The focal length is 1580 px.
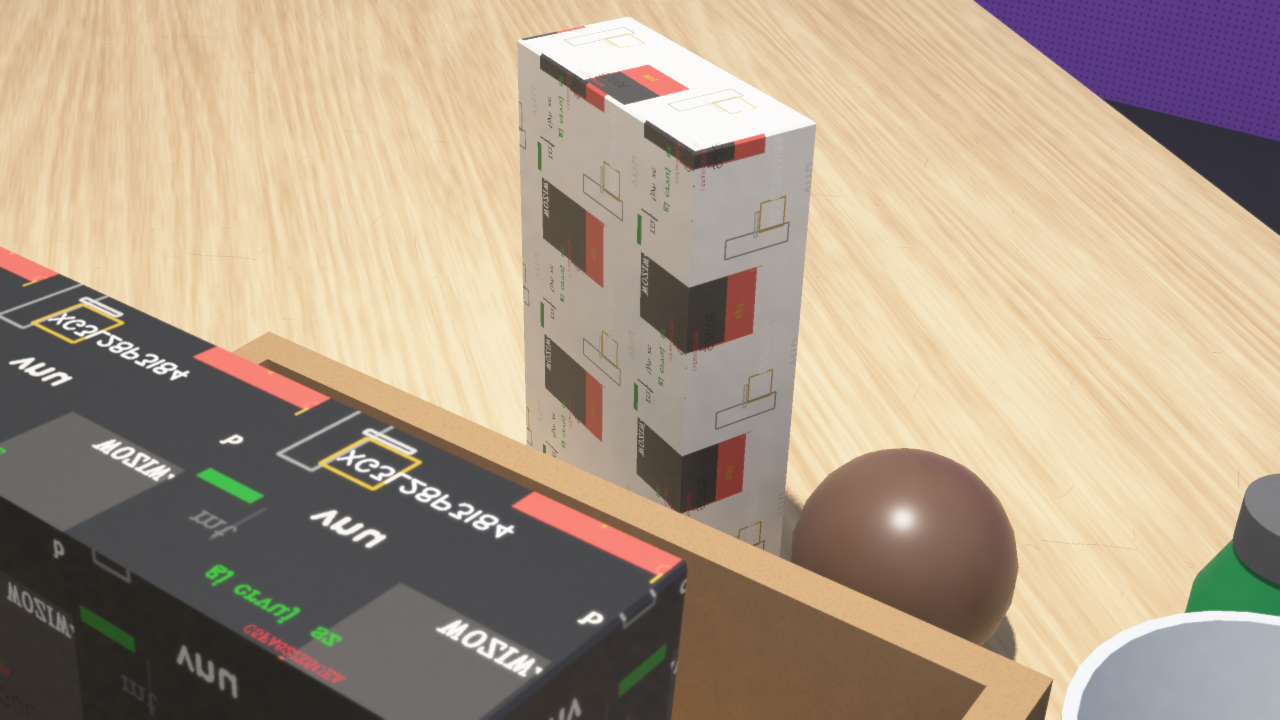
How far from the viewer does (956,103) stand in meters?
0.85

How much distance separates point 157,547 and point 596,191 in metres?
0.24

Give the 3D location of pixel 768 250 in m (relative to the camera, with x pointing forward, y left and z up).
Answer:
(0.434, -0.035, 0.030)

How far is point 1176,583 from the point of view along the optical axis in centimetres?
51.4

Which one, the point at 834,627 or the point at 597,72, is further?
the point at 597,72

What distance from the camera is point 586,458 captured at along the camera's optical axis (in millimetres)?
508

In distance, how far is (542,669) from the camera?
0.22 m

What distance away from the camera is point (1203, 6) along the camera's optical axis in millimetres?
2895

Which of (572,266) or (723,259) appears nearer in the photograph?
(723,259)

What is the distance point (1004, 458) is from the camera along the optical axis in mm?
571

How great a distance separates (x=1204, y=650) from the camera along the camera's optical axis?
1.150ft

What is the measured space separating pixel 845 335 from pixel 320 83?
36.2cm

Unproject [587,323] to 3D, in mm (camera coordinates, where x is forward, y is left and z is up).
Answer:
(481, 16, 11)

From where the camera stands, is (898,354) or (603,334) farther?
(898,354)

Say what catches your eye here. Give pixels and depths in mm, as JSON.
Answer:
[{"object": "box", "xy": [662, 271], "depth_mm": 433}]

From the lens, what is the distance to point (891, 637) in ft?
1.24

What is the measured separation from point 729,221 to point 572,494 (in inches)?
3.32

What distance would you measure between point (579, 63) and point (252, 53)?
1.607 feet
